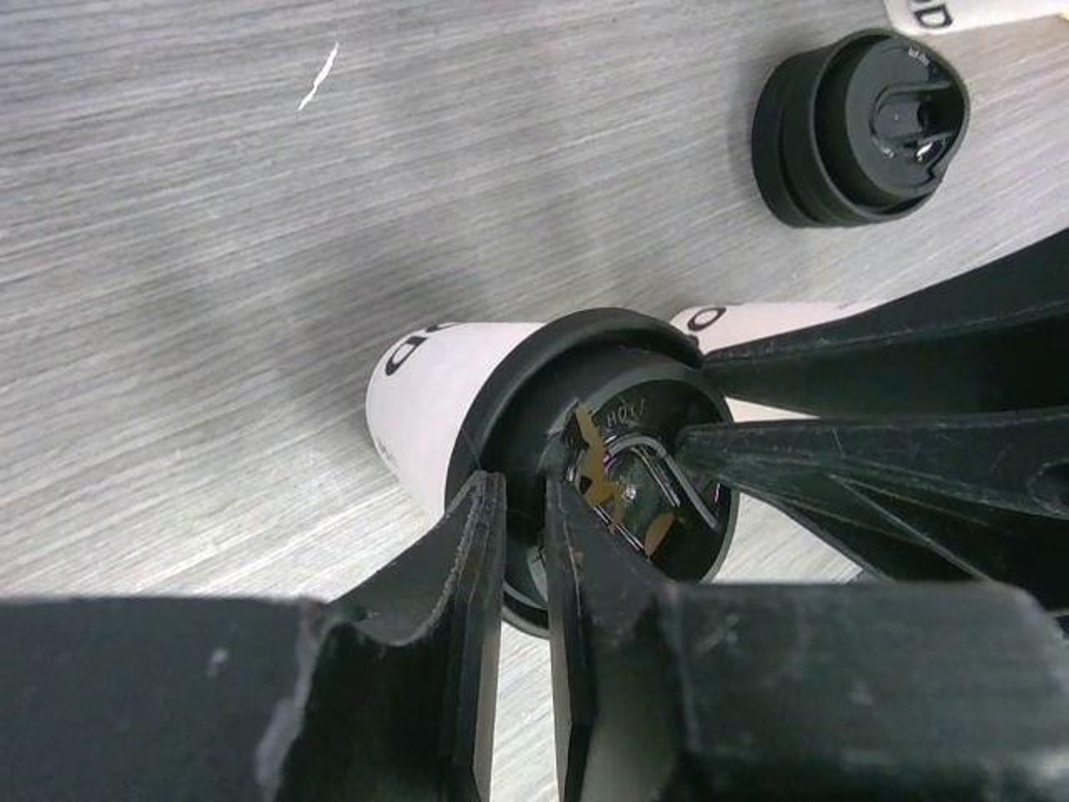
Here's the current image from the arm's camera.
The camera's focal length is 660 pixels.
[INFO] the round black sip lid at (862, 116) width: 9.6 centimeters
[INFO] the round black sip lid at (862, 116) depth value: 29.2 centimeters
